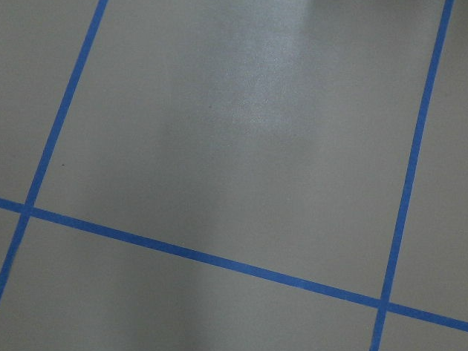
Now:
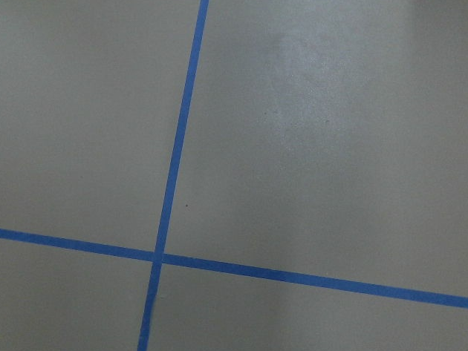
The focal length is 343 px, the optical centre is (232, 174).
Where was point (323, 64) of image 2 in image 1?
[216, 53]
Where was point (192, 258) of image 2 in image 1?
[60, 215]
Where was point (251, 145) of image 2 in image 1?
[135, 117]
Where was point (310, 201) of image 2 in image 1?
[180, 178]
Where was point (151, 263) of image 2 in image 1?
[19, 214]
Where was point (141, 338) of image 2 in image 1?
out of view
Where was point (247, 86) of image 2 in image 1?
[141, 61]
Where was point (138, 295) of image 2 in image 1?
[2, 243]
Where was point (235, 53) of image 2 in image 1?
[135, 26]
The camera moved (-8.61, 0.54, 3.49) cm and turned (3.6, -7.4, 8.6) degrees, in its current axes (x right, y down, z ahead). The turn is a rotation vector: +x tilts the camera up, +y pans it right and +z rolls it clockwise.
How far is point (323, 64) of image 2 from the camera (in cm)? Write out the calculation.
Same point in image 1: (216, 53)
Lens distortion: small
Without the rotation = (216, 53) rotated by (-3.6, 7.4, -8.6) degrees = (244, 77)
Disparity in x = 244 − 323 = -79 px
Pixels from centre = 244 − 232 = 12 px
Depth = (focal length × move right − pixels from centre × move ahead) / disparity = (343 × (-8.61) − 12 × 3.49) / (-79) = (-2953.23 − 41.88) / (-79) = -2995.11 / (-79) = 37.9 cm
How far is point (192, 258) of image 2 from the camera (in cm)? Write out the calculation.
Same point in image 1: (60, 215)
Lens distortion: small
Without the rotation = (60, 215) rotated by (-3.6, 7.4, -8.6) degrees = (120, 255)
Disparity in x = 120 − 192 = -72 px
Pixels from centre = 120 − 232 = -112 px
Depth = (focal length × move right − pixels from centre × move ahead) / disparity = (343 × (-8.61) − (-112) × 3.49) / (-72) = (-2953.23 − (-390.88)) / (-72) = -2562.35 / (-72) = 35.6 cm
